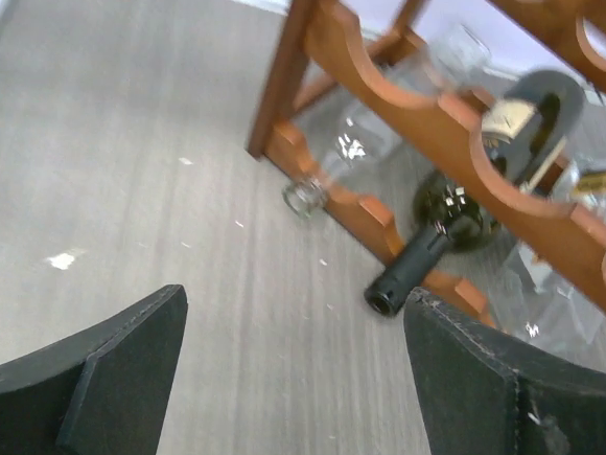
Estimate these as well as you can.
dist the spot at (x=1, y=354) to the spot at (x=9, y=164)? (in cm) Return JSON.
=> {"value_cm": 13.7}
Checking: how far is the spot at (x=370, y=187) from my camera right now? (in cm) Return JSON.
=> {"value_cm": 41.1}
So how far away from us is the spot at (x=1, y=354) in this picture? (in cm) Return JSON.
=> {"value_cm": 26.4}
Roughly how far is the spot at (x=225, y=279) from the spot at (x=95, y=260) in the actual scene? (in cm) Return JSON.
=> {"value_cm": 8.9}
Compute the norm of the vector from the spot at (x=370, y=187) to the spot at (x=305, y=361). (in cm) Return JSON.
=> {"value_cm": 17.1}
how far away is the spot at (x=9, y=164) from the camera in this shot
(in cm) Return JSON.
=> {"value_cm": 32.2}
